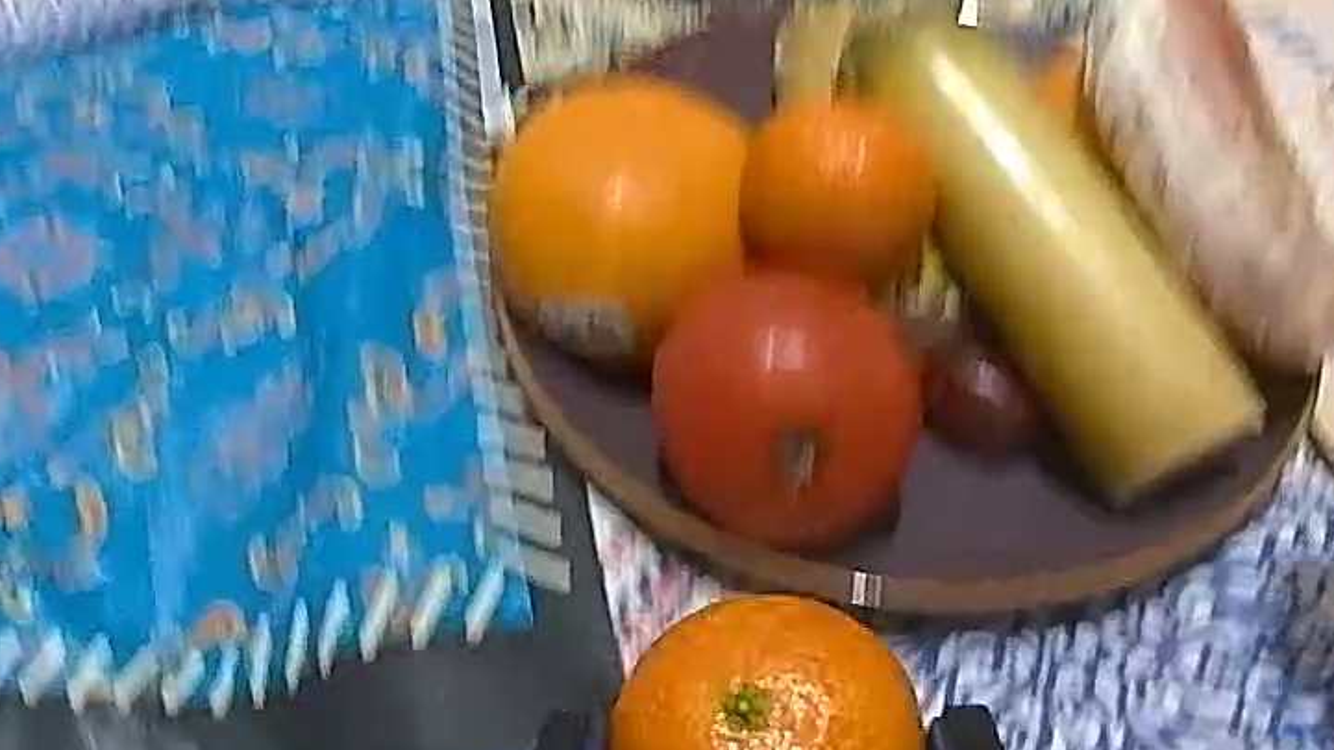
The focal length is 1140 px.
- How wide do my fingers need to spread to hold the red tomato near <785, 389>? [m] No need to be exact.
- About 0.05 m across.
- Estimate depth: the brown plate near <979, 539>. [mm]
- 221 mm.
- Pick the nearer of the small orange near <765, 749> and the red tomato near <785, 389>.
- Should be the small orange.
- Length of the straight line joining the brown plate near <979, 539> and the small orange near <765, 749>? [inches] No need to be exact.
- About 5 in apart.
